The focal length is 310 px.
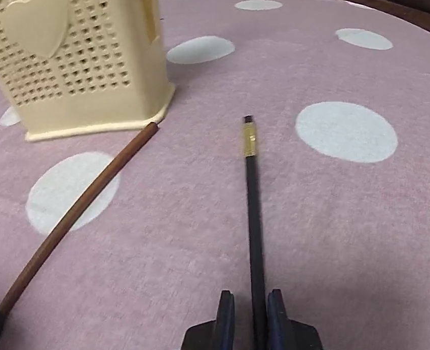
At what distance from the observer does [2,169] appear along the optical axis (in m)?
0.222

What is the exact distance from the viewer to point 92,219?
0.169 m

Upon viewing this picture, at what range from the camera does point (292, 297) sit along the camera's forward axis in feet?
0.403

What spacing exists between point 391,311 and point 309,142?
114mm

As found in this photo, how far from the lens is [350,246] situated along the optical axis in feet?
0.447

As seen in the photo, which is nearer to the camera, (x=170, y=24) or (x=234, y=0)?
(x=170, y=24)

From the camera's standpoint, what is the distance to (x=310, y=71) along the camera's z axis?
0.259m

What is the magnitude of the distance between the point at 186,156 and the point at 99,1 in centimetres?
11.2

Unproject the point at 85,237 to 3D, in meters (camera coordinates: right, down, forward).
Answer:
(-0.072, 0.032, 0.160)

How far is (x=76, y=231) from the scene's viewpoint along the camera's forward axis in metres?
0.164

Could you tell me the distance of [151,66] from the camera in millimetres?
203

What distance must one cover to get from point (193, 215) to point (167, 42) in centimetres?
26.1

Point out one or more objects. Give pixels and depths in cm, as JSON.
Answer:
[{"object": "black chopstick", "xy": [253, 208], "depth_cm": 15.8}]

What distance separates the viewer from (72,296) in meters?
0.136

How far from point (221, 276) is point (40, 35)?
0.613 ft

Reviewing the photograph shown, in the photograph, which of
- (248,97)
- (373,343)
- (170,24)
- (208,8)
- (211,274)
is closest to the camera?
(373,343)

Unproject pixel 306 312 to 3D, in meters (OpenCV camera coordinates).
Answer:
(0.038, 0.057, 0.117)

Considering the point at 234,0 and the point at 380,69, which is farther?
the point at 234,0
